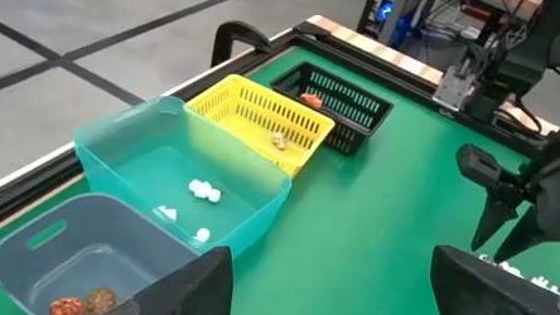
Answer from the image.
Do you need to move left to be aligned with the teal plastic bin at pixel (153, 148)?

yes

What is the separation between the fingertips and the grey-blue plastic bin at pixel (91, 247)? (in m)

roughly 0.324 meters

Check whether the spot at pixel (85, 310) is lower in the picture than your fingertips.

yes

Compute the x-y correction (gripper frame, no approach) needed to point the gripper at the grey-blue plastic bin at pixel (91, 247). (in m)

left by 0.195 meters / down by 0.115 meters

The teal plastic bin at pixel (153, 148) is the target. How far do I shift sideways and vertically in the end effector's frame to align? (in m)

left by 0.178 meters / down by 0.057 meters

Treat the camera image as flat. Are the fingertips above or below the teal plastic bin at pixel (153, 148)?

below

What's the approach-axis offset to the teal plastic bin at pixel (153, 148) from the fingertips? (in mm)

roughly 374 millimeters

